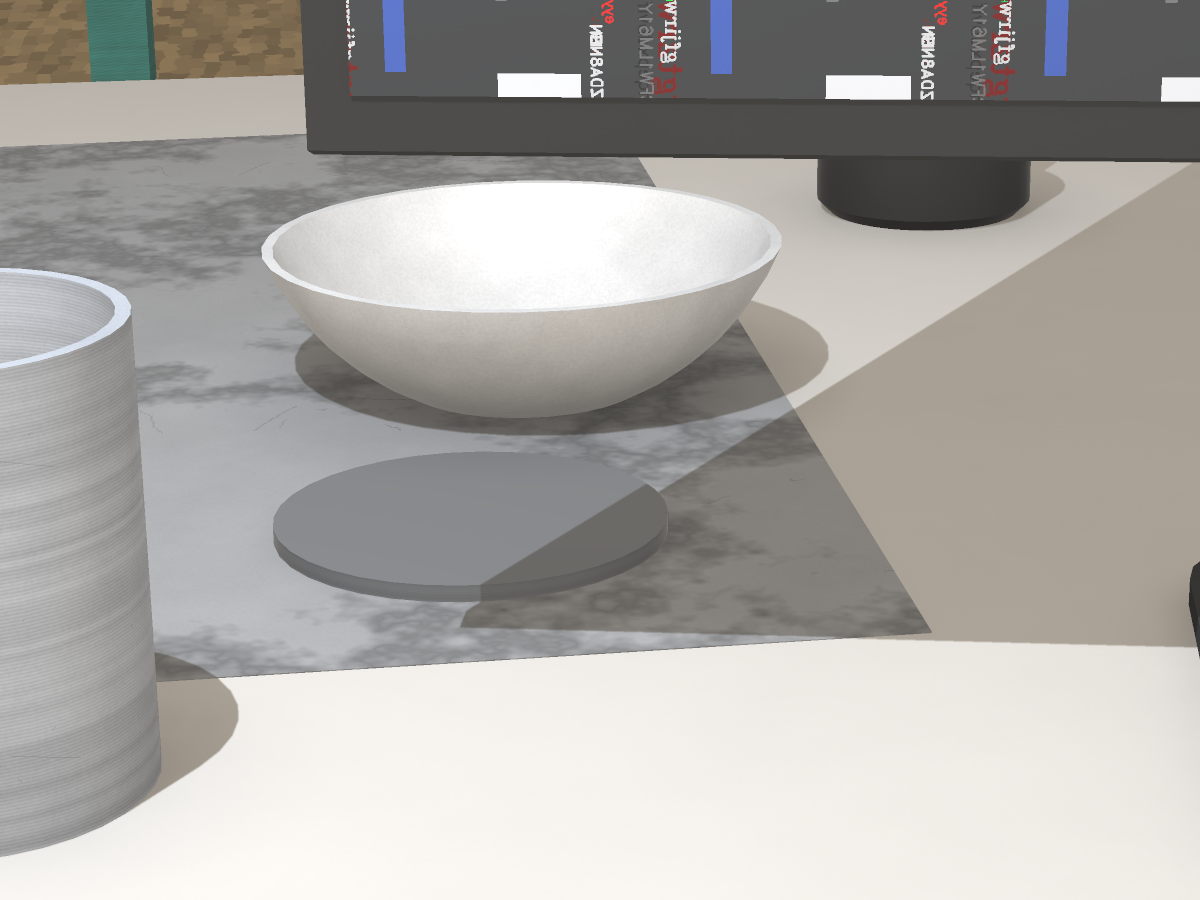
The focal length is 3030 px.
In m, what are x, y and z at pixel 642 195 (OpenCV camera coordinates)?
(0.012, -0.074, 0.881)

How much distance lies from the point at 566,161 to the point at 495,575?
1.403 ft

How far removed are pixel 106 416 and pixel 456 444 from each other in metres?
0.236

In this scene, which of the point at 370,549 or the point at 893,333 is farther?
the point at 893,333

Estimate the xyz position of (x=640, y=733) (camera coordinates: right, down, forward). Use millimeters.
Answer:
(8, 57, 610)

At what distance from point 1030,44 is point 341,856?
198 mm

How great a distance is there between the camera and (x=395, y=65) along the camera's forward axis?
1.910ft

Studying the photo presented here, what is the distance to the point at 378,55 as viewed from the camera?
0.582m

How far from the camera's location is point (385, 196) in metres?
0.877

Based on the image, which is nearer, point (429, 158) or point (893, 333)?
point (893, 333)

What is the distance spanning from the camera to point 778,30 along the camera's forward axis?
572 millimetres

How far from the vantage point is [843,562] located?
700 millimetres

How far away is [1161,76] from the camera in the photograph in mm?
567

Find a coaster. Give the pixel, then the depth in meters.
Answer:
(470, 526), 0.715 meters

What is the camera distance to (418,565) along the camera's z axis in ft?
2.268

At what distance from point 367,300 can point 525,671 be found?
0.160 meters

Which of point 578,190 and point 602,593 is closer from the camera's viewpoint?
point 602,593

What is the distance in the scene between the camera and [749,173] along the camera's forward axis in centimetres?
107.0
